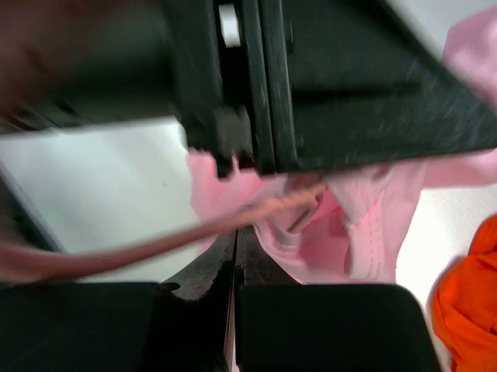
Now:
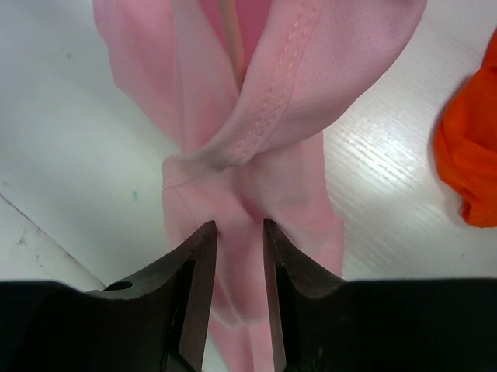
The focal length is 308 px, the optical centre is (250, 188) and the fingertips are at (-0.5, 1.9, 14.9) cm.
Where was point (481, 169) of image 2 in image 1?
[465, 336]
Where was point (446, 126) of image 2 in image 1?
[441, 295]
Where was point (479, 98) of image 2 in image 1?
[466, 280]
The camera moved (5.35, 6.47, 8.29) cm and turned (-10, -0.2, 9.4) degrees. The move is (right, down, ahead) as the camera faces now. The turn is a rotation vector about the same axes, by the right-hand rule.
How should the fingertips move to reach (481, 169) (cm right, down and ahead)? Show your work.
Match in image 1: (465, 336)
Lens distortion: small
Corrected for the turn = (465, 336) rotated by (10, 0.2, -9.4) degrees = (471, 241)
Parallax in y = 241 - 169 = 72 px
Pixels from centre = 241 - 188 = 53 px
Depth = (focal length * move down - pixels from centre * move ahead) / parallax = (308 * 6.47 - 53 * 8.29) / 72 = (1992.76 - 439.37) / 72 = 1553.39 / 72 = 21.6 cm
Right of the camera ~ 16.5 cm
Down from the camera ~ -1.3 cm
Offset = (right, down, depth) - fingertips = (16.5, -1.3, 21.6) - (-0.5, 1.9, 14.9) = (17.0, -3.2, 6.7) cm
Between the fingers? no
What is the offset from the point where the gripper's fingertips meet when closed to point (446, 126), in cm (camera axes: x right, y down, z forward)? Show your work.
Match in image 1: (441, 295)
Lens distortion: small
Corrected for the turn = (441, 295) rotated by (10, 0.2, -9.4) degrees = (446, 207)
Parallax in y = 207 - 126 = 81 px
Pixels from centre = 207 - 188 = 19 px
Depth = (focal length * move down - pixels from centre * move ahead) / parallax = (308 * 6.47 - 19 * 8.29) / 81 = (1992.76 - 157.51) / 81 = 1835.25 / 81 = 22.7 cm
Right of the camera ~ 14.7 cm
Down from the camera ~ -4.6 cm
Offset = (right, down, depth) - fingertips = (14.7, -4.6, 22.7) - (-0.5, 1.9, 14.9) = (15.2, -6.5, 7.8) cm
Between the fingers? no
